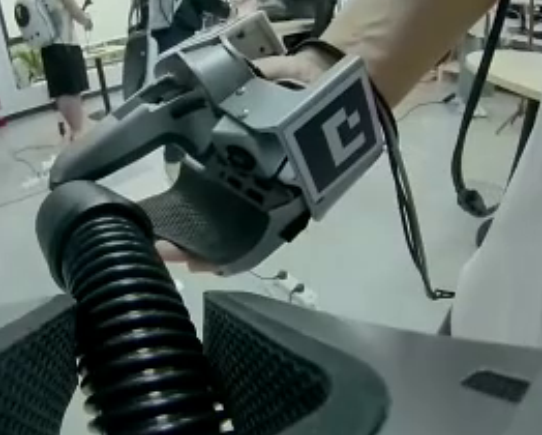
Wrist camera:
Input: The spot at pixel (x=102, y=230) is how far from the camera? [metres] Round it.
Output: About 0.12 metres
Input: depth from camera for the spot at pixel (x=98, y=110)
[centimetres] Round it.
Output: About 292 centimetres
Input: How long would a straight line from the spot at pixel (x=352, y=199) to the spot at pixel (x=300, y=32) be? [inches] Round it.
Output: About 68 inches
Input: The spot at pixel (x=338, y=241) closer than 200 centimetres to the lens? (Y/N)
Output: Y
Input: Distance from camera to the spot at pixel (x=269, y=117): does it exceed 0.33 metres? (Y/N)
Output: N
